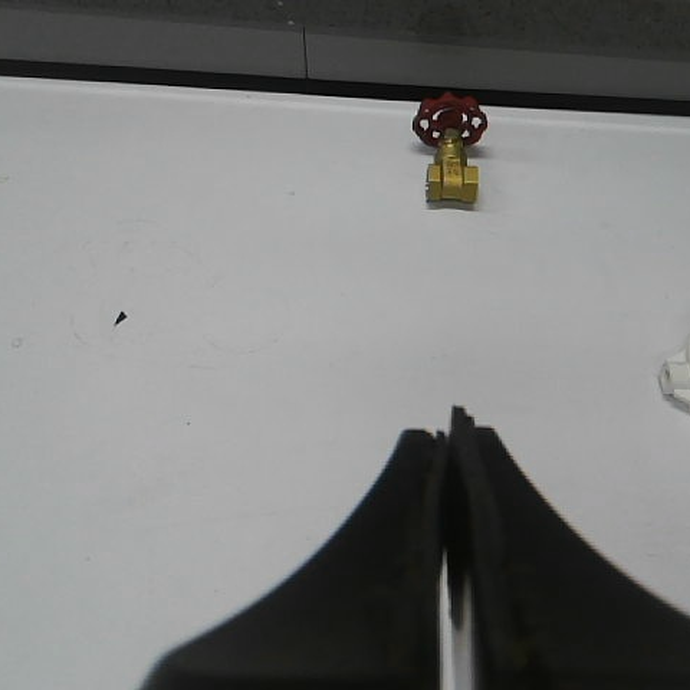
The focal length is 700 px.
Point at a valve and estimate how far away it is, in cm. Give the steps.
Position in the image: (449, 122)
Endpoints: (446, 198), (451, 93)
Apparent size = sqrt((451 - 446)^2 + (198 - 93)^2) = 105 px
Actual size ≈ 7.4 cm
Distance from the camera = focal length * actual size / apparent size = 700 * 7.4 / 105 = 49.3 cm
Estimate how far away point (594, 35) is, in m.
0.523
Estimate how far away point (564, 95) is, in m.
0.570
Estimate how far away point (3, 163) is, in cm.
46.9
